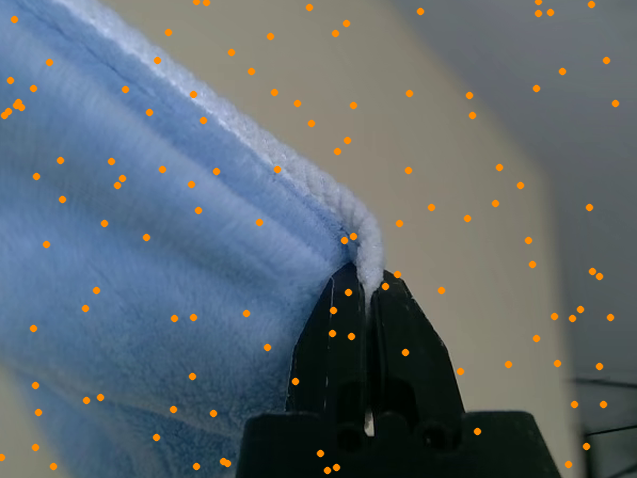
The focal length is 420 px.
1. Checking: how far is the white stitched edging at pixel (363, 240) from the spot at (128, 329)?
About 83 mm.
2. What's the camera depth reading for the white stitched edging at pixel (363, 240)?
About 120 mm.
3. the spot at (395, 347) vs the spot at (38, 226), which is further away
The spot at (38, 226).
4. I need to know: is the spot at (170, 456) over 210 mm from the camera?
No.
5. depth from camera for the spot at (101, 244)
About 136 mm.
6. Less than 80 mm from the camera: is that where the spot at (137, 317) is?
No.
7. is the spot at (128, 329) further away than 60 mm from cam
Yes.
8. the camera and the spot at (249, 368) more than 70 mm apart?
Yes.
